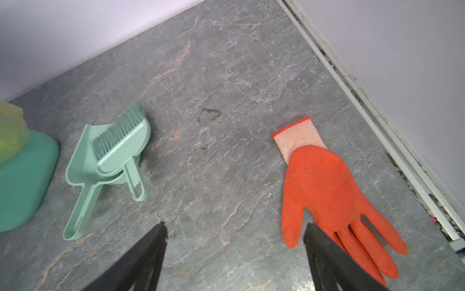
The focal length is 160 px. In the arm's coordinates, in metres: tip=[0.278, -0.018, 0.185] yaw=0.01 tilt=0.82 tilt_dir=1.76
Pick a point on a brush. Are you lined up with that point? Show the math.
Brush: at (120, 141)
Going straight down, the gripper lands at: (254, 213)
Error right in the picture ≈ -0.251 m
Error up in the picture ≈ 0.121 m
Picture right, in the arm's axes = (cos(yaw), sin(yaw)) = (cos(0.01), sin(0.01)) = (1.000, 0.010)
Picture up, in the arm's axes = (-sin(yaw), cos(yaw)) = (-0.010, 1.000)
Move = error right · picture right + error up · picture up = -0.251 · (1.000, 0.010) + 0.121 · (-0.010, 1.000) = (-0.252, 0.118) m
Goal = tip + move = (0.278, -0.018) + (-0.252, 0.118) = (0.026, 0.100) m
Length of the move = √((-0.252)² + 0.118²) = 0.278 m
Lined up (within 0.02 m)? 0.278 ≥ 0.02, so no
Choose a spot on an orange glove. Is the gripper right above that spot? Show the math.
Orange glove: at (322, 191)
Going straight down, the gripper lands at: (254, 213)
Error right in the picture ≈ 0.095 m
Error up in the picture ≈ 0.029 m
Picture right, in the arm's axes = (cos(yaw), sin(yaw)) = (cos(0.01), sin(0.01)) = (1.000, 0.010)
Picture up, in the arm's axes = (-sin(yaw), cos(yaw)) = (-0.010, 1.000)
Move = error right · picture right + error up · picture up = 0.095 · (1.000, 0.010) + 0.029 · (-0.010, 1.000) = (0.095, 0.030) m
Goal = tip + move = (0.278, -0.018) + (0.095, 0.030) = (0.373, 0.012) m
Length of the move = √(0.095² + 0.030²) = 0.100 m
Lined up (within 0.02 m)? 0.100 ≥ 0.02, so no
